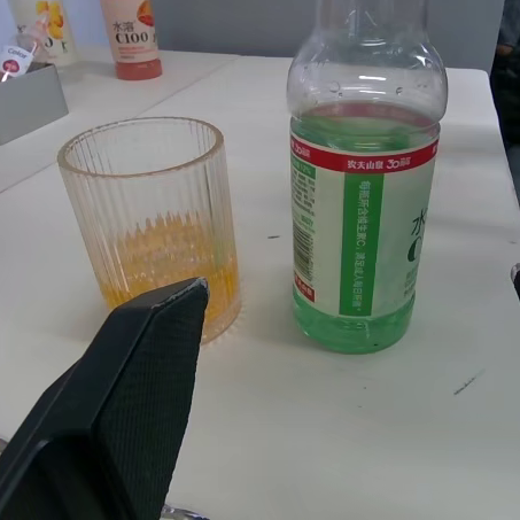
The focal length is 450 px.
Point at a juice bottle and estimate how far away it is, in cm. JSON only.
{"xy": [119, 6], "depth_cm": 57.1}
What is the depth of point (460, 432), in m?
0.182
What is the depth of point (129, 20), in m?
0.580
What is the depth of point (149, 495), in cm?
6.8
